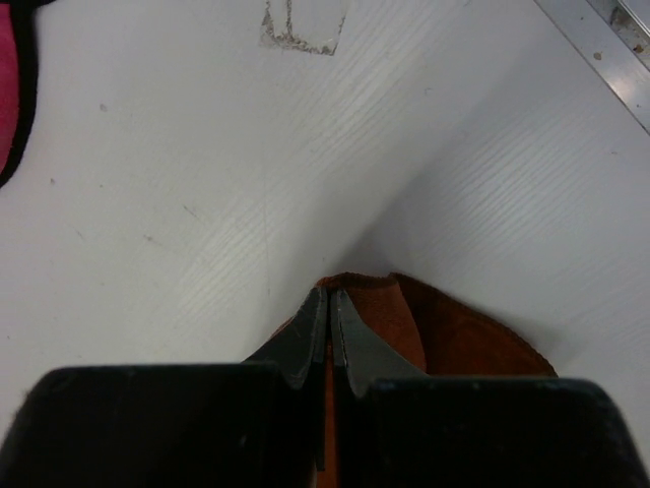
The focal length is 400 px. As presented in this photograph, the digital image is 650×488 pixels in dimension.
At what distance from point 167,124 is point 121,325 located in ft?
0.577

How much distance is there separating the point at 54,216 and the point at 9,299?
0.108 m

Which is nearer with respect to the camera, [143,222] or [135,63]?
[135,63]

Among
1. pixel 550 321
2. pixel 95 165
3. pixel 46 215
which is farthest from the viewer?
pixel 46 215

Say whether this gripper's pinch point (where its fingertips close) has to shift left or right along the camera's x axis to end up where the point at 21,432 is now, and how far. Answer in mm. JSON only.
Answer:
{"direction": "left", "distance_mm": 23}

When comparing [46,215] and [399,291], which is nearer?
[399,291]

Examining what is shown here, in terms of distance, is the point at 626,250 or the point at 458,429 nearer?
the point at 458,429

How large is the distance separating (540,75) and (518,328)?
0.500 feet

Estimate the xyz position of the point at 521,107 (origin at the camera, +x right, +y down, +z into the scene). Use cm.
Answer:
(10.0, -7.6, 21.0)

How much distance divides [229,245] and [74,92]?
0.455ft

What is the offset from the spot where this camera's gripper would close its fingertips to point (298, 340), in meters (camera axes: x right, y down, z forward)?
(-0.007, 0.003, -0.055)

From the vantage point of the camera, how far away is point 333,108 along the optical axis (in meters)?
0.228

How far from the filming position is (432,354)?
0.869 ft

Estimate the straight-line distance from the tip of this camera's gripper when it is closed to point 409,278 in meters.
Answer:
0.121

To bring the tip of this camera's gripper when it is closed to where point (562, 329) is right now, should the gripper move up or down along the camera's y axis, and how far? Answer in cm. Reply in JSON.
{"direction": "down", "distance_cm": 3.3}

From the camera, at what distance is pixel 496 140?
0.716ft

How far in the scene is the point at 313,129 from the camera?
235 mm

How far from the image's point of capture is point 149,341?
32.8cm

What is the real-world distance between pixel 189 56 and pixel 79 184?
0.127 m

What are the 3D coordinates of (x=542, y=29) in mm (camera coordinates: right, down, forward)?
(104, -109, 195)

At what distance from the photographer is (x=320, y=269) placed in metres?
0.271

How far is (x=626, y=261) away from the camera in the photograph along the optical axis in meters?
0.230

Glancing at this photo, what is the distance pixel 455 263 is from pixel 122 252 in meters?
0.240

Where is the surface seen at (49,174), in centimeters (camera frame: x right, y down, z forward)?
(-20.4, -5.5, 28.4)

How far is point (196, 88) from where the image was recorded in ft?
0.786

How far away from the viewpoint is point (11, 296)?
0.340 m

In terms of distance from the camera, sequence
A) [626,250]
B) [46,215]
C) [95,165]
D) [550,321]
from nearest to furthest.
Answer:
[626,250], [550,321], [95,165], [46,215]
